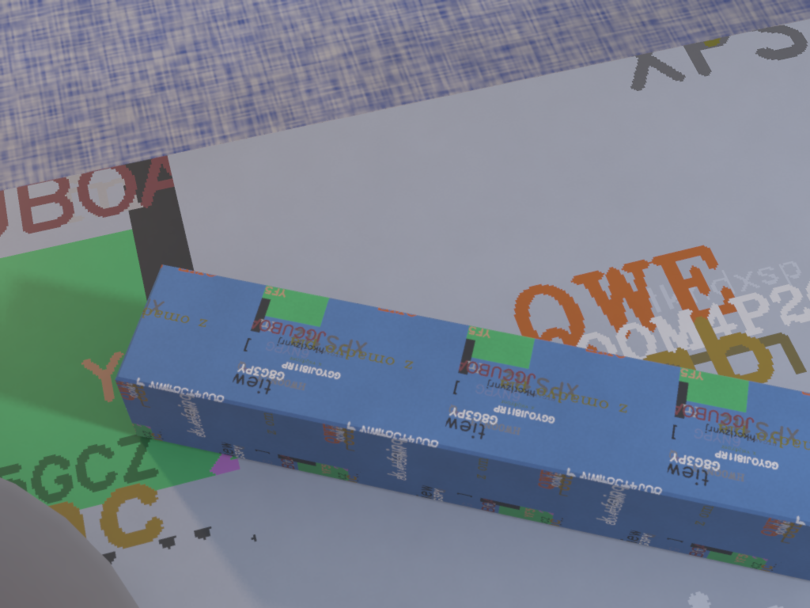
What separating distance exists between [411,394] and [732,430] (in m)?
0.089

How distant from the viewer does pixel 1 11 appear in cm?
142.4

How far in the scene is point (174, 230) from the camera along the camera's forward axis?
421mm

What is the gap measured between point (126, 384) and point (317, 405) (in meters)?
0.055

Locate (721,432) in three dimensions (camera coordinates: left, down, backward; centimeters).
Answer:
(-8.7, 3.5, -34.0)

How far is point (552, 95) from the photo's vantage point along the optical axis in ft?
1.492

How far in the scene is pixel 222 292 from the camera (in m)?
0.365

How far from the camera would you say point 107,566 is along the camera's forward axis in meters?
0.335

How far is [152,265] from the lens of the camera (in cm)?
41.4

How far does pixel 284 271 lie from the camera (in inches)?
16.24

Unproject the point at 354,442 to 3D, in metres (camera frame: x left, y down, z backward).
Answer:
(0.014, 0.039, -0.348)

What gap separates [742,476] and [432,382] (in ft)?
0.288

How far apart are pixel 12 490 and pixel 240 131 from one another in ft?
3.321

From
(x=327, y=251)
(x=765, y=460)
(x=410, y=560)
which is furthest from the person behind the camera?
(x=327, y=251)

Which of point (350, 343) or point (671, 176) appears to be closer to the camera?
point (350, 343)

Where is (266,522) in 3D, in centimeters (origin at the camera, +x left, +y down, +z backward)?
(4.1, 6.4, -36.5)

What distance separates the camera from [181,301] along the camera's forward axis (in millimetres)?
363

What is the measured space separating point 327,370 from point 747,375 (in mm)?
137

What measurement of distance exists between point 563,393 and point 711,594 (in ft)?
0.236

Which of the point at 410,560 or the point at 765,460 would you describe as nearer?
the point at 765,460

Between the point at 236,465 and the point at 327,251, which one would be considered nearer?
the point at 236,465

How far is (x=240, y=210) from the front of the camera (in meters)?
0.426

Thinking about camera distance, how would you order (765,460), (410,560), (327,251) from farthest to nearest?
(327,251) > (410,560) > (765,460)
